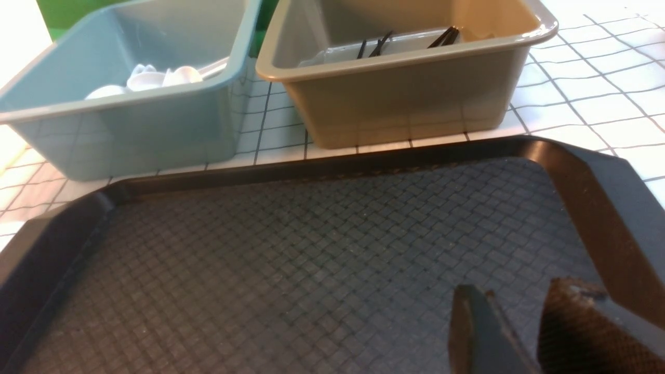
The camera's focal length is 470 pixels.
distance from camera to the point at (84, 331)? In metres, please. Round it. 0.31m.
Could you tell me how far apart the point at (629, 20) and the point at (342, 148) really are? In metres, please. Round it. 0.38m.
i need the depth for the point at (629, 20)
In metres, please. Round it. 0.55m.
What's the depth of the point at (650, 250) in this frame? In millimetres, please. 244mm.
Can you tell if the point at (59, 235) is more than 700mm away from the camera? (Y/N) N.
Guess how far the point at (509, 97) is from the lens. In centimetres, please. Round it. 39cm.
